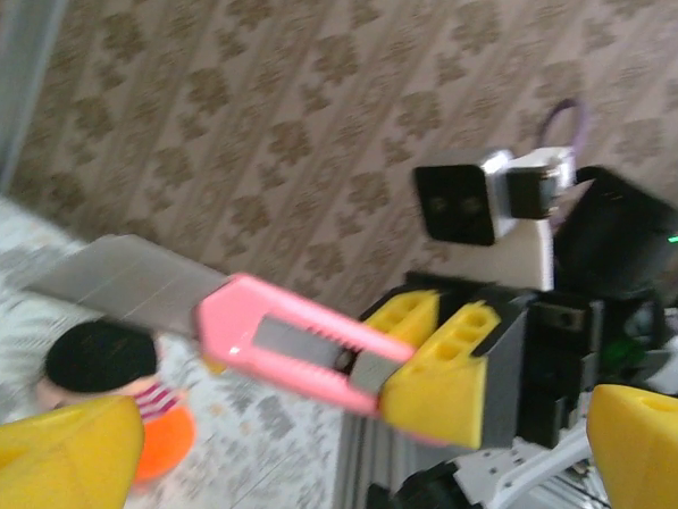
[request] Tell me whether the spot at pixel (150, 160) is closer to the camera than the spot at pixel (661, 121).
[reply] No
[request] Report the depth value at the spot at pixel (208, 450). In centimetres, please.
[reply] 51.5 cm
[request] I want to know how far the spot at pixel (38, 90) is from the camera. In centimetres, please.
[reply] 68.8 cm
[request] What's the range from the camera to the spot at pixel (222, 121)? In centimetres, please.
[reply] 66.8 cm
